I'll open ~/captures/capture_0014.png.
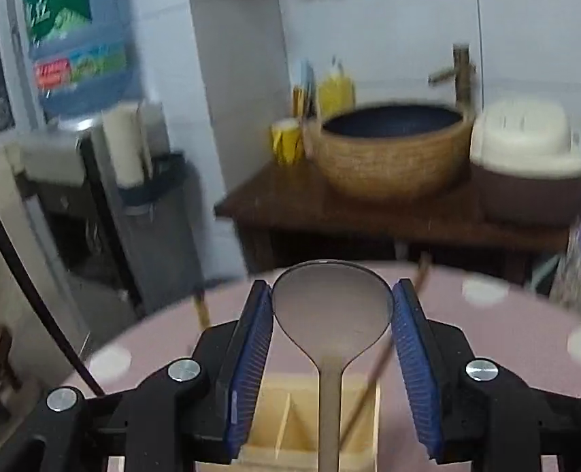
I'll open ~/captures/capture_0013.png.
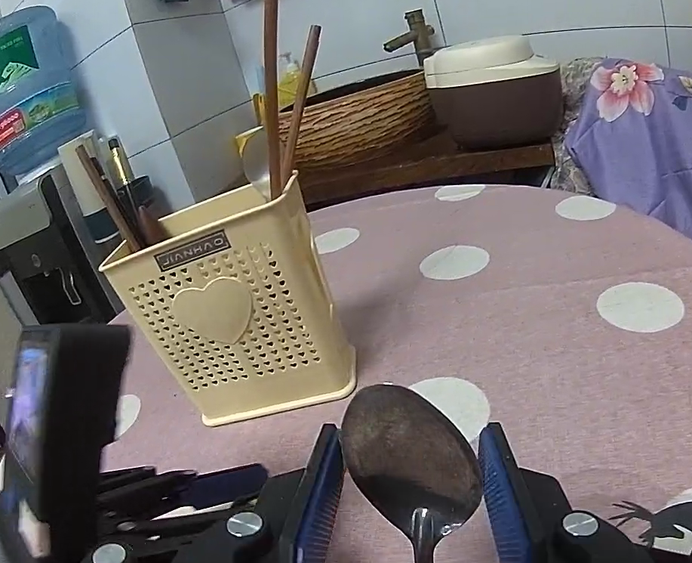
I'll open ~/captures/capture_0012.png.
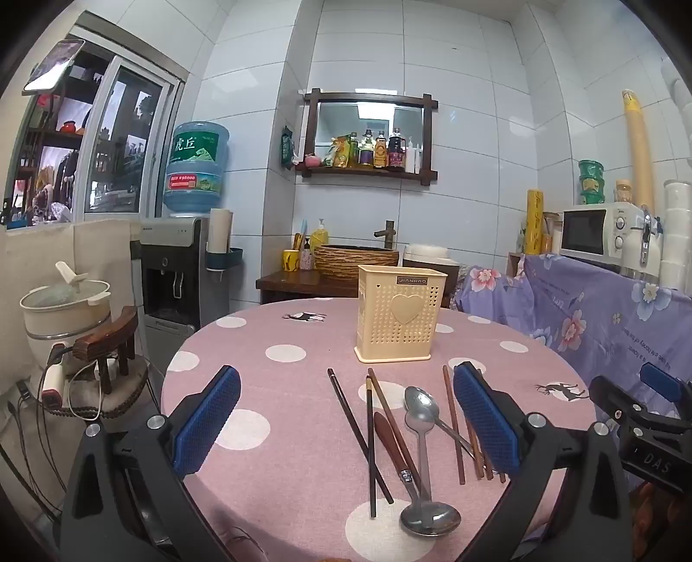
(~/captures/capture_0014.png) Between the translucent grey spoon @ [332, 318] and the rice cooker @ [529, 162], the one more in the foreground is the translucent grey spoon.
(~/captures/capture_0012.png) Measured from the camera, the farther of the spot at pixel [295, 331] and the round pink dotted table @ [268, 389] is the spot at pixel [295, 331].
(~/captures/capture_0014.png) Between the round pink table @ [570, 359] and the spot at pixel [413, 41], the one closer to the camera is the round pink table @ [570, 359].
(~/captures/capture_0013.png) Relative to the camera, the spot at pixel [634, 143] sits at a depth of 62 centimeters.
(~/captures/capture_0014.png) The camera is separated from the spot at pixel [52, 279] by 112 centimeters.
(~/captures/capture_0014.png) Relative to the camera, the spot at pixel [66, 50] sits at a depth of 79 centimeters.
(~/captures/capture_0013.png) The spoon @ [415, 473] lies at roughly 10 centimeters from the camera.
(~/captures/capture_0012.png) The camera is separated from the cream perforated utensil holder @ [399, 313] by 42 centimeters.
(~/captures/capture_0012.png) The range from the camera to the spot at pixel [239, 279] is 113 centimeters.
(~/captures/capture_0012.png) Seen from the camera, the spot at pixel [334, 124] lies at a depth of 133 centimeters.
